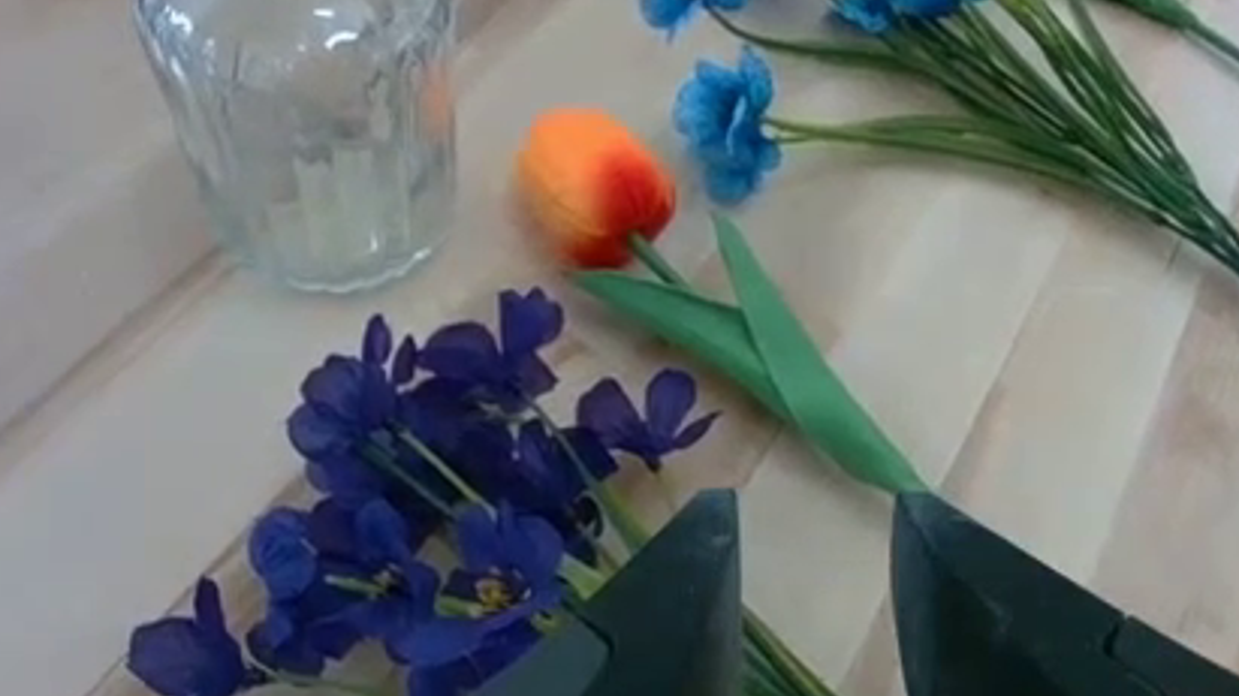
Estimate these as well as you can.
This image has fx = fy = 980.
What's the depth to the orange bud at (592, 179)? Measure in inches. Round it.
10 in

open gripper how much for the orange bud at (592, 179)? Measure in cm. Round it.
4 cm

